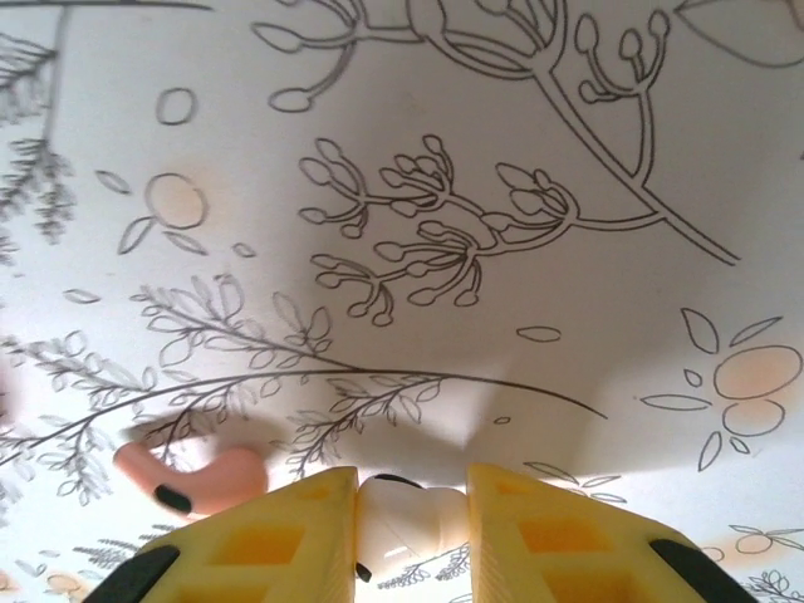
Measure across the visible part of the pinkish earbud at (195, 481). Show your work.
Real size ≈ 2.6 cm
Edges: (130, 479), (268, 484)
Apparent size = √((268 − 130)² + (484 − 479)²) = 138 px
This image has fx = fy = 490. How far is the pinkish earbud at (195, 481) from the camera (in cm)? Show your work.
Depth = focal length × real size ÷ apparent size = 490 × 2.6 ÷ 138 = 9.2 cm
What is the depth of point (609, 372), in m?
0.081
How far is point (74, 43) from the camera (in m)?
0.062
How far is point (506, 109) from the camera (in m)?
0.061
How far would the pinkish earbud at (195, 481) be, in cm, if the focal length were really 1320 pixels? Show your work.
Depth = focal length × real size ÷ apparent size = 1320 × 2.6 ÷ 138 = 24.9 cm
